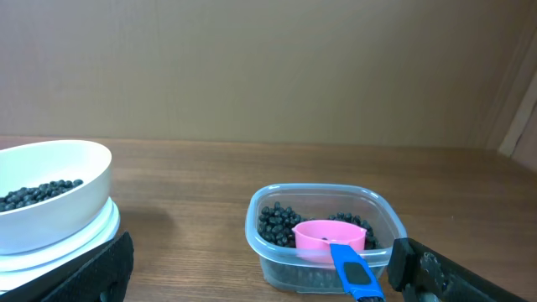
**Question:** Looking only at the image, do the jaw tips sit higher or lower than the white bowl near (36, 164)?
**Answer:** The jaw tips are lower in the image.

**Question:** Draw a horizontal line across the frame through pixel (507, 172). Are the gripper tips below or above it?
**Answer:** In the frame, the gripper tips are below pixel (507, 172).

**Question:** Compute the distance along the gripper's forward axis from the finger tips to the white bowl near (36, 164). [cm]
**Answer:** Estimated 24.5 cm.

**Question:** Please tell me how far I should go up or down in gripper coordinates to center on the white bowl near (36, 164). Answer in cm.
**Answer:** The gripper should go 9.4 cm down.

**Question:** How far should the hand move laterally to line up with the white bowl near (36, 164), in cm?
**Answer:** From here, 30.7 cm to the left.

